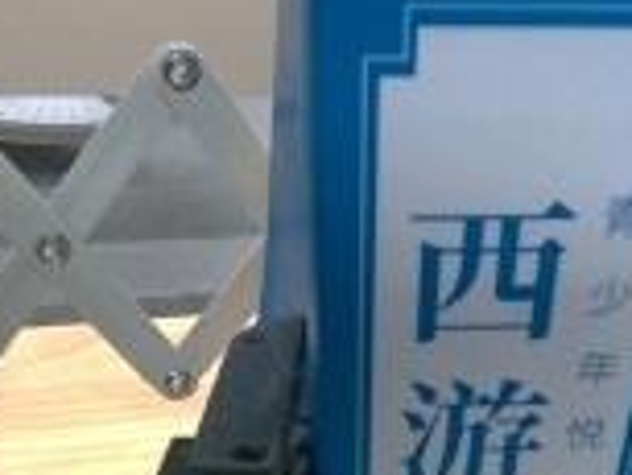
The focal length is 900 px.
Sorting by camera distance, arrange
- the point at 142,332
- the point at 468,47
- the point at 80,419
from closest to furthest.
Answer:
the point at 468,47 < the point at 142,332 < the point at 80,419

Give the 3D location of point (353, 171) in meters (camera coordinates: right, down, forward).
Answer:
(0.003, -0.004, 0.061)

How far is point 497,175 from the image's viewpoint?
62mm

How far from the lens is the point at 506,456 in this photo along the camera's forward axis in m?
0.07

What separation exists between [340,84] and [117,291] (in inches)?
8.30

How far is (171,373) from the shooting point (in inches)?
11.05

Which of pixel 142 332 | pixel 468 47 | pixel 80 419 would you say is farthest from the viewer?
pixel 80 419

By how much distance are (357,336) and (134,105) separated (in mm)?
184

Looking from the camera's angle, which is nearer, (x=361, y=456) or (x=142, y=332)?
(x=361, y=456)

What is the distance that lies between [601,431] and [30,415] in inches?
11.60

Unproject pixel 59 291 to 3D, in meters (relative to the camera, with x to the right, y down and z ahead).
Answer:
(-0.072, 0.016, 0.255)

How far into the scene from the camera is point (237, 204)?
1896 mm

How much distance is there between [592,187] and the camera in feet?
0.20

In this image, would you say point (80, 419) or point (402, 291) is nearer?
point (402, 291)

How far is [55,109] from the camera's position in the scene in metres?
1.88

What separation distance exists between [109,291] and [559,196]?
21.1 centimetres

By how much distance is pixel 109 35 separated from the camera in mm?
1409

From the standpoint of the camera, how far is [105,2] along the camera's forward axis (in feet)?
4.53

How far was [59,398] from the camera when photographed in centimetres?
34.0

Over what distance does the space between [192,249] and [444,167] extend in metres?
1.68

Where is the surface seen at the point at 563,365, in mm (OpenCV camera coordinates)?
(19, 10, 68)

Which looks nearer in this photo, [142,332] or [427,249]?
[427,249]
